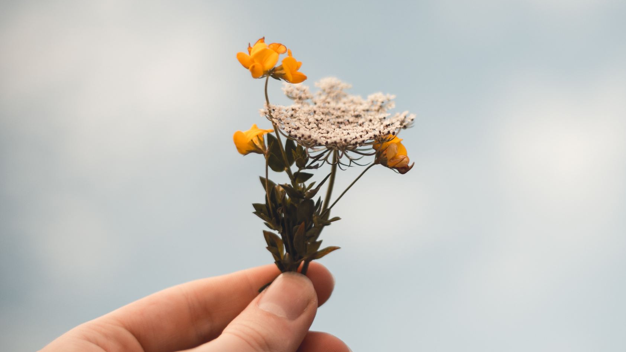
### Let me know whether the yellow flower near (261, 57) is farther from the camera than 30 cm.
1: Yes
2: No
2

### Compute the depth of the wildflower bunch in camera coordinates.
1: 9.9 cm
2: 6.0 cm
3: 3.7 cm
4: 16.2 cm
4

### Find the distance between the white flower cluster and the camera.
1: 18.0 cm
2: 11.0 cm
1

